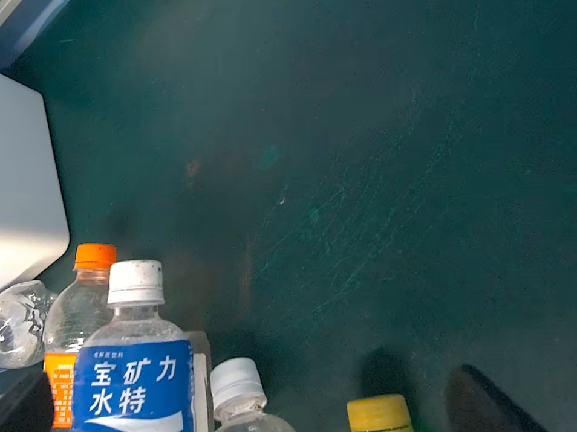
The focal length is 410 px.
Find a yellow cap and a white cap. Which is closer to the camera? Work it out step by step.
Yellow cap: at (380, 416), depth ≈ 19.8 cm
White cap: at (138, 277), depth ≈ 22.8 cm
Depths: 19.8 < 22.8
Closer to the camera: yellow cap
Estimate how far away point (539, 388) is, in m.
0.190
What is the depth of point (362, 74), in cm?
27.3
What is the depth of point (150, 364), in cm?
20.0
